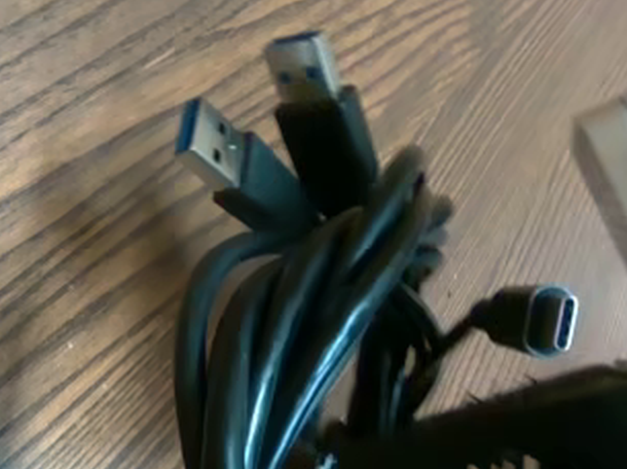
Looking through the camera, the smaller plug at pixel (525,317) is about 15 cm away.
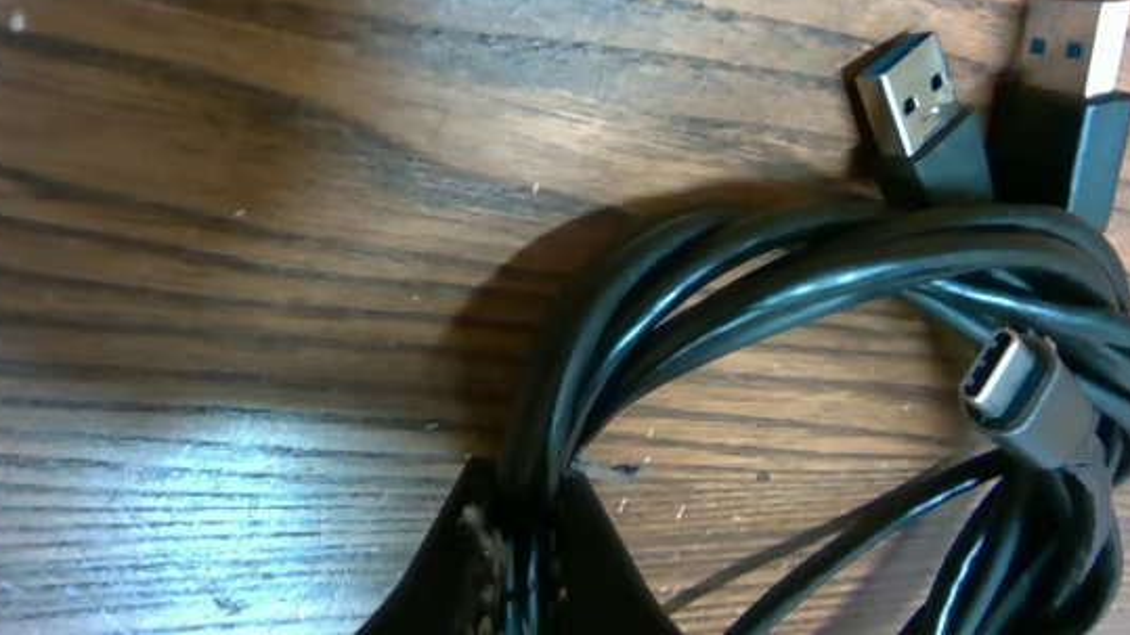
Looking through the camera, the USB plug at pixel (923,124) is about 9 cm away.
